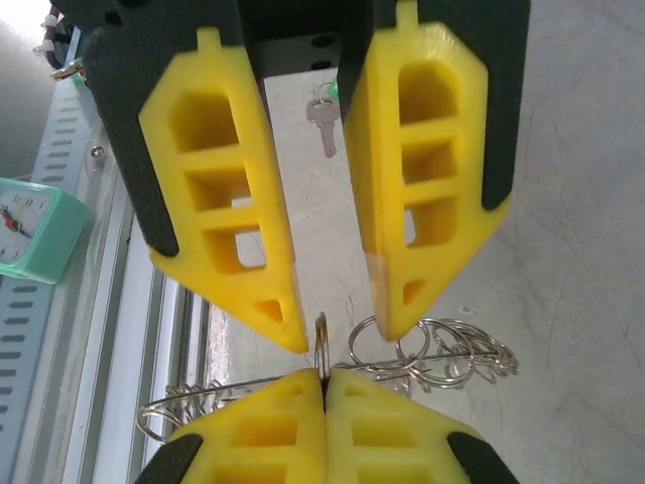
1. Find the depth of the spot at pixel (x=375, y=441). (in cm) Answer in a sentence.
Seen from the camera, the spot at pixel (x=375, y=441) lies at a depth of 7 cm.
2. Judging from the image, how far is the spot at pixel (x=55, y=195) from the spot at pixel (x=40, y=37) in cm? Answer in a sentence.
The actual distance between the spot at pixel (x=55, y=195) and the spot at pixel (x=40, y=37) is close to 20 cm.
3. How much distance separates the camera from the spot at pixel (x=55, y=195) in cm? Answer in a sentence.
The spot at pixel (x=55, y=195) lies at roughly 26 cm from the camera.
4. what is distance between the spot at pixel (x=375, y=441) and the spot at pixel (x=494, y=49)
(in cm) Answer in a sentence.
The segment joining the spot at pixel (x=375, y=441) and the spot at pixel (x=494, y=49) has a length of 7 cm.
